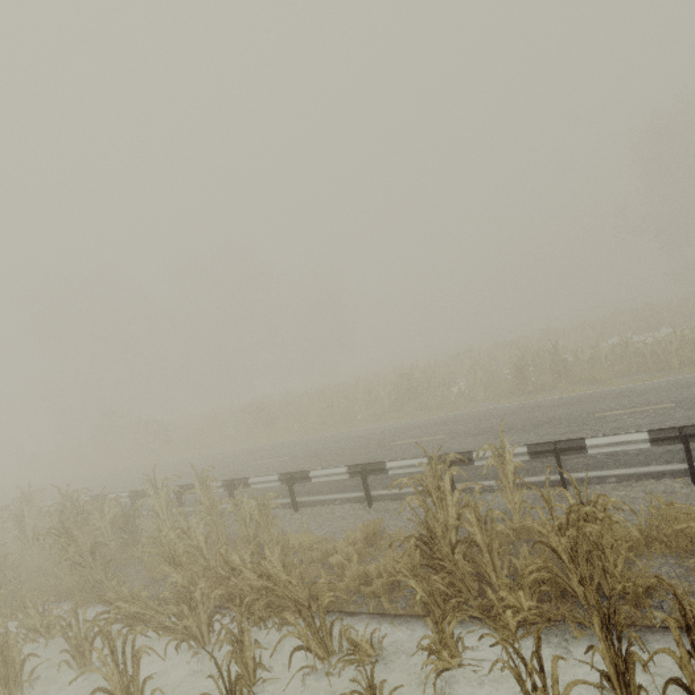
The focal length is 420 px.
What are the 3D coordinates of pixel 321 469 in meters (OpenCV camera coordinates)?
(-0.63, 3.00, 10.23)

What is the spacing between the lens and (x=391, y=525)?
27.2ft

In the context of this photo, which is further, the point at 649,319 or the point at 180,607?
the point at 649,319

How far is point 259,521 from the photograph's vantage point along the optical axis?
837 cm

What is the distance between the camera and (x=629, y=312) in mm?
30347

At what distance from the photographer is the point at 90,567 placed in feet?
28.9

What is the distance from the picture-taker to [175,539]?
7.69 m

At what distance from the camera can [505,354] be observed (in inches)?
1041

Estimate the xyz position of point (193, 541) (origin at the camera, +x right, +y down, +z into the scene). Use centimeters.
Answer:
(-271, 343, 744)

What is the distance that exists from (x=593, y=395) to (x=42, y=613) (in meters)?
14.9

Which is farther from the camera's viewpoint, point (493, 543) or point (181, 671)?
point (181, 671)

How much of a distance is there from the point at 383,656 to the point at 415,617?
63 cm

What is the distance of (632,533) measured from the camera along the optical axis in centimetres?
541

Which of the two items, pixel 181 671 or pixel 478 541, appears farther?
pixel 181 671

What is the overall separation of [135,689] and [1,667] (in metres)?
2.73

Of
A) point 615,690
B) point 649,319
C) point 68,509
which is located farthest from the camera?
point 649,319

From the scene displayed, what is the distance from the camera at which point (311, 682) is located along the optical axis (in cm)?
574

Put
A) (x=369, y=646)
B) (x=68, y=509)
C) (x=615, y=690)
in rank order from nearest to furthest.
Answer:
(x=615, y=690)
(x=369, y=646)
(x=68, y=509)

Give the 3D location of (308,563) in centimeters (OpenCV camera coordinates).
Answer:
(-70, 390, 751)
